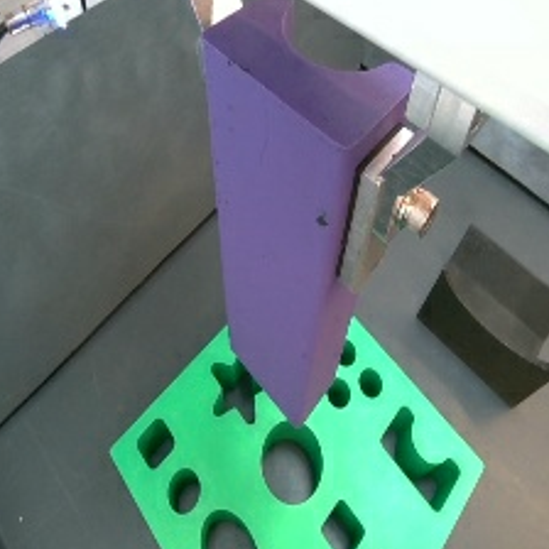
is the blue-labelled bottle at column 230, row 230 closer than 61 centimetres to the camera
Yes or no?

No blue-labelled bottle in this image

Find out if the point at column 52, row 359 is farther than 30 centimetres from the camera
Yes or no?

Yes

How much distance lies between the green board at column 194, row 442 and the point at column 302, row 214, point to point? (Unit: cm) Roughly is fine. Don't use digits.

Twenty-four centimetres

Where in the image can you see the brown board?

Not visible

